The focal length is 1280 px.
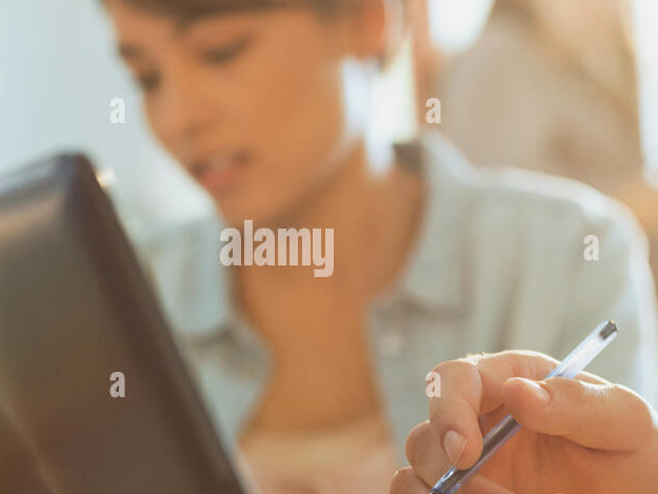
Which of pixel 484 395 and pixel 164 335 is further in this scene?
pixel 484 395

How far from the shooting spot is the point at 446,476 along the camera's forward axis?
19.9 inches

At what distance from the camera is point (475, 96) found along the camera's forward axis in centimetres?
304

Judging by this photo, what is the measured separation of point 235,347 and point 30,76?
5.22 feet

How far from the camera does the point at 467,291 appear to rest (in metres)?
1.42

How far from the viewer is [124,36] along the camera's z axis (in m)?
1.31

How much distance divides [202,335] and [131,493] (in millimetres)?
1104

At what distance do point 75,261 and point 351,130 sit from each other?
3.73 feet

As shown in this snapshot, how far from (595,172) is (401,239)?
6.23 ft

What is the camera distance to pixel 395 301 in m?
1.41

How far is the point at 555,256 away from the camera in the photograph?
4.61 ft

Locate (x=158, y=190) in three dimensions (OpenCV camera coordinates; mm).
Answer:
(-450, -150, 3356)

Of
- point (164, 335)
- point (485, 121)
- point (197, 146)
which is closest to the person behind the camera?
point (164, 335)

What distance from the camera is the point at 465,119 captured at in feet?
9.85

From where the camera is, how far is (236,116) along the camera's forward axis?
53.6 inches

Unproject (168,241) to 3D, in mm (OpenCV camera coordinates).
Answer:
(-202, -7, 1601)

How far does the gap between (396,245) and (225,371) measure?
249 mm

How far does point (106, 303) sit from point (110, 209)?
0.03 m

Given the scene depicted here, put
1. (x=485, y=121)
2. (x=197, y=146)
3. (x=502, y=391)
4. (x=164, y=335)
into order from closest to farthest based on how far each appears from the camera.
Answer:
1. (x=164, y=335)
2. (x=502, y=391)
3. (x=197, y=146)
4. (x=485, y=121)

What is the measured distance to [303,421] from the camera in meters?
1.41

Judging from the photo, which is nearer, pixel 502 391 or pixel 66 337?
pixel 66 337

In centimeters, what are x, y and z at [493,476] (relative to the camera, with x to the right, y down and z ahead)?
(8, 11, 59)
